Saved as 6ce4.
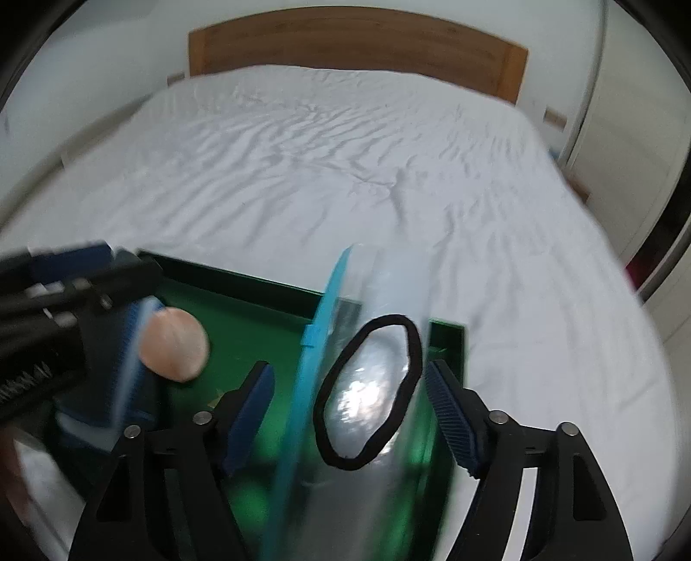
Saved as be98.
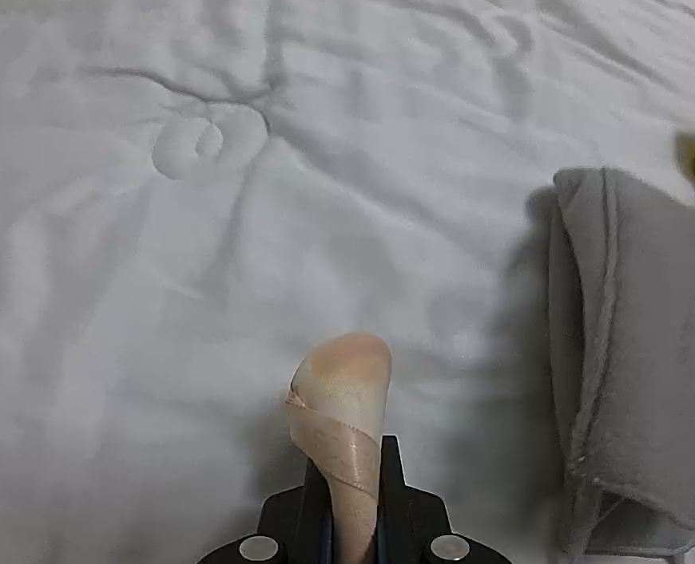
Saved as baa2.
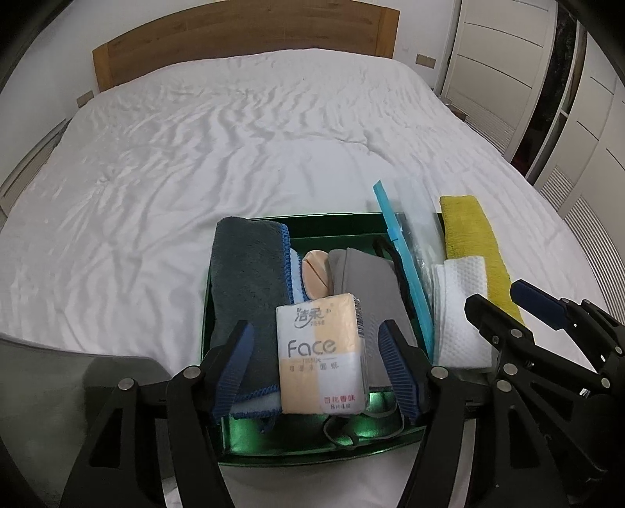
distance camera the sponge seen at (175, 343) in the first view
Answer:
14.6 cm
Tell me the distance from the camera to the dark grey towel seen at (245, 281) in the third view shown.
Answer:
17.2 cm
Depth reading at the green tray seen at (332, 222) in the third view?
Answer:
23.9 cm
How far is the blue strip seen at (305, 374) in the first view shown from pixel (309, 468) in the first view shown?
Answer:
4.8 cm
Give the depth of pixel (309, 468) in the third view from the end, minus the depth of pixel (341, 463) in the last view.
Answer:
-2.4 cm
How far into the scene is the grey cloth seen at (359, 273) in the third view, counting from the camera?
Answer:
18.2 cm
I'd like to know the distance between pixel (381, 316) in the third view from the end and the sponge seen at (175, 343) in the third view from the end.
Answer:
13.2 cm
